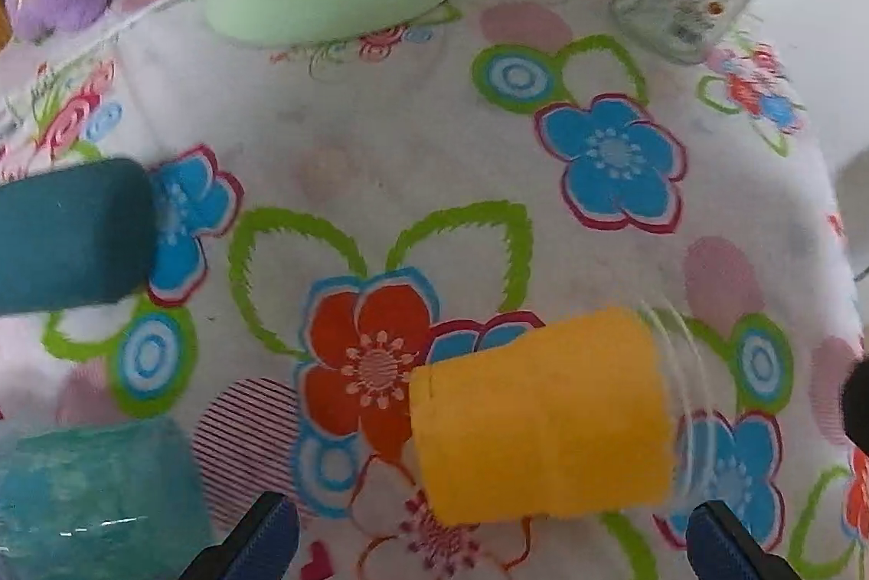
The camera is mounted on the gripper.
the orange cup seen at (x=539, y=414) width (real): 7 cm
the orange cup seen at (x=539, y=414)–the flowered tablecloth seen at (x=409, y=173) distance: 13 cm
